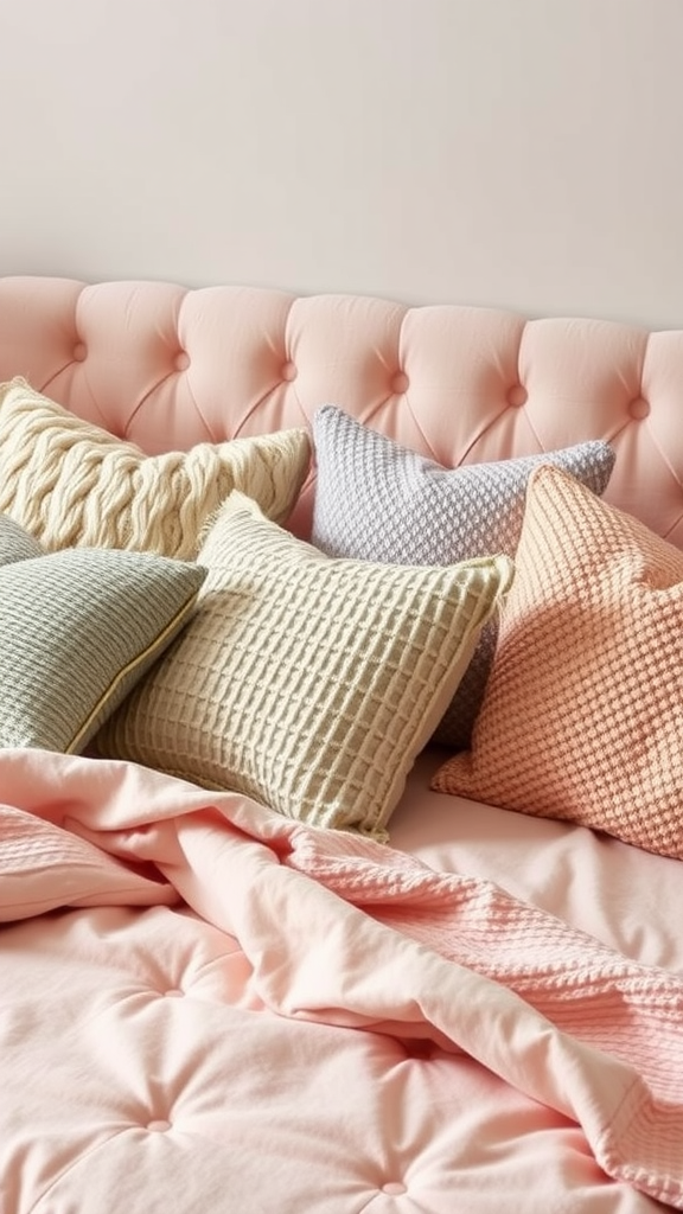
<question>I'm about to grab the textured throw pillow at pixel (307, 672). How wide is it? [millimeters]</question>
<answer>446</answer>
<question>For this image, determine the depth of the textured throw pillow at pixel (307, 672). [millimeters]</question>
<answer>2764</answer>
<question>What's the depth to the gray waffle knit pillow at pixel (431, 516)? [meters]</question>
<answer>3.026</answer>
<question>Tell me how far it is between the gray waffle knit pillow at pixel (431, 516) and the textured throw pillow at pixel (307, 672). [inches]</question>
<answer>14.3</answer>
